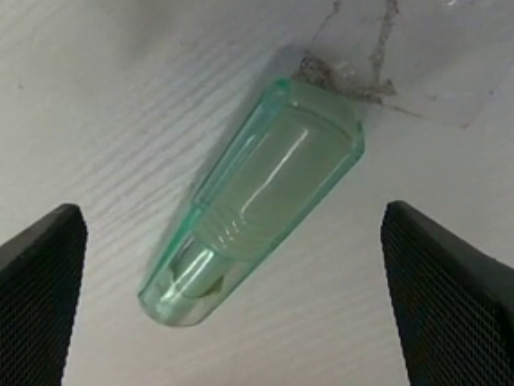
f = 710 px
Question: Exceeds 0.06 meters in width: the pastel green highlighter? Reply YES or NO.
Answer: NO

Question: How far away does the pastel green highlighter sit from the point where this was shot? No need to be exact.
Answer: 0.17 meters

